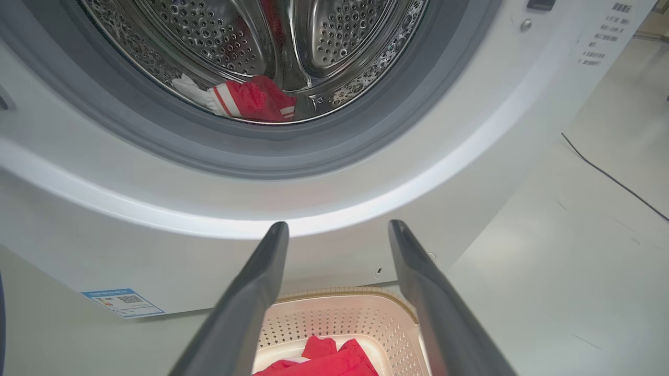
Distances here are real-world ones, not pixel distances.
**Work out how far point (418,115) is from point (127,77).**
24.0 centimeters

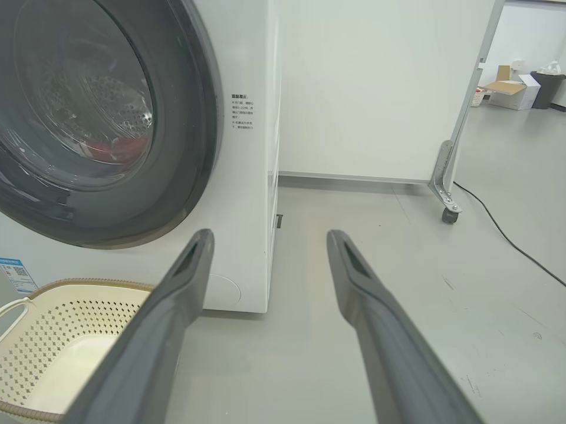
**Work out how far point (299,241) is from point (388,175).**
45.1 centimeters

